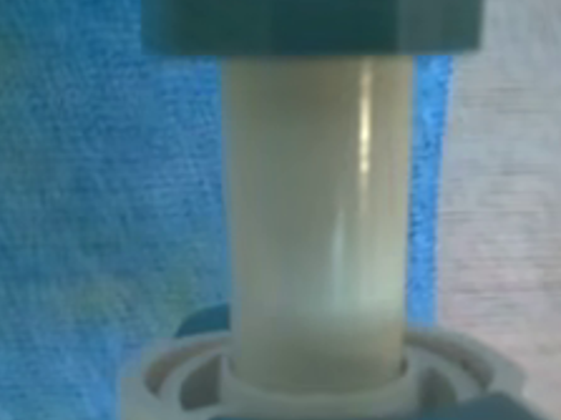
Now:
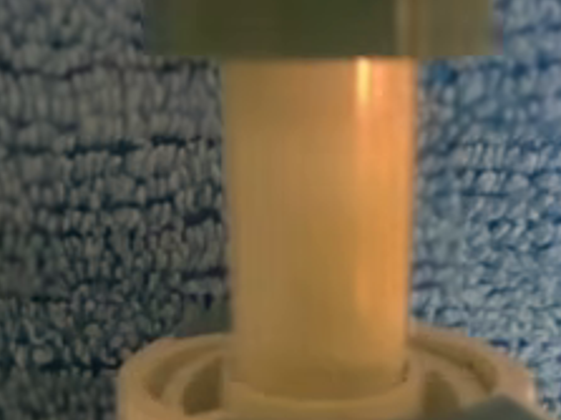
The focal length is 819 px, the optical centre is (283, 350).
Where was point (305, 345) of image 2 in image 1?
moved
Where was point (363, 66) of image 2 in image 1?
moved
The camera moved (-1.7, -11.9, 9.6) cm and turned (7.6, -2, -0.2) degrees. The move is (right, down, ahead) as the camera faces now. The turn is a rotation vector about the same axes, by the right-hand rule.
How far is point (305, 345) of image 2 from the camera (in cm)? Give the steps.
Match in image 1: it moved, so can't triangulate
Depth ~ 6.1 cm
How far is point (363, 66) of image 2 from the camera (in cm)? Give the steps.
Match in image 1: it moved, so can't triangulate
Depth ~ 5.6 cm
